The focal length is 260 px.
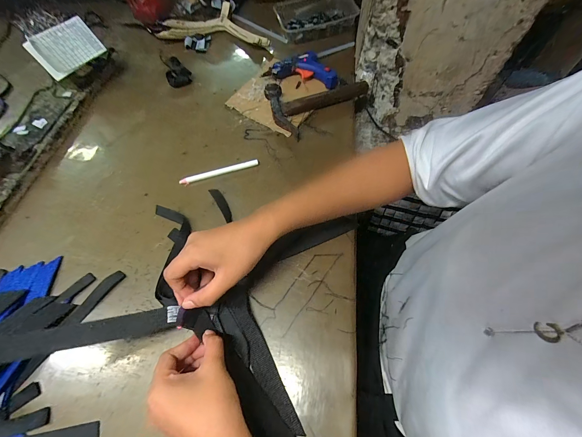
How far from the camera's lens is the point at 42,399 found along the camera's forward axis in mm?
300

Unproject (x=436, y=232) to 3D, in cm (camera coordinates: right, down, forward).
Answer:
(18.1, 1.8, 32.8)

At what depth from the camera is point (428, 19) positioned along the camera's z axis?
14.28 inches

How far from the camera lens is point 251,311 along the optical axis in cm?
33.4

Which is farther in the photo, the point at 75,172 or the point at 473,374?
the point at 75,172

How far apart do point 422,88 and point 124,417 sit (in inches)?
24.42

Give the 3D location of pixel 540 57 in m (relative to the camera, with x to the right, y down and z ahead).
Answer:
(0.369, -0.238, 0.392)

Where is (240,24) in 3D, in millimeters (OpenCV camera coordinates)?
(-126, -480, 659)

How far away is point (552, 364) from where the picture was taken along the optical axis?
0.523 feet

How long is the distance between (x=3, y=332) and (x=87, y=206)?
0.191 m

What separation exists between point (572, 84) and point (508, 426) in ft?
0.811

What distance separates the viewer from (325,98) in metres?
0.490

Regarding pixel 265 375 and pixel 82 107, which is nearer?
pixel 265 375

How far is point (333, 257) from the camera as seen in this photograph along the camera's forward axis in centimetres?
36.3

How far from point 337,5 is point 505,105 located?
572 mm

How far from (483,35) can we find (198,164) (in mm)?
464

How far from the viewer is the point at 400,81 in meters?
0.448

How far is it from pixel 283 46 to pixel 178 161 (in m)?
0.392

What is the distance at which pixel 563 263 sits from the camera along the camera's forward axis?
6.62 inches

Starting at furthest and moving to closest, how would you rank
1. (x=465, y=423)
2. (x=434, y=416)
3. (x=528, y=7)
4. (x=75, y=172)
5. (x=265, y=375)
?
1. (x=75, y=172)
2. (x=528, y=7)
3. (x=265, y=375)
4. (x=434, y=416)
5. (x=465, y=423)

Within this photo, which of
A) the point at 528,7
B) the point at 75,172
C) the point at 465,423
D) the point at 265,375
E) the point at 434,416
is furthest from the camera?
the point at 75,172

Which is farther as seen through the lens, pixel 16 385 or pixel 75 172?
pixel 75 172

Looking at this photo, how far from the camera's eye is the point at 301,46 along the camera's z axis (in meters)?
0.626
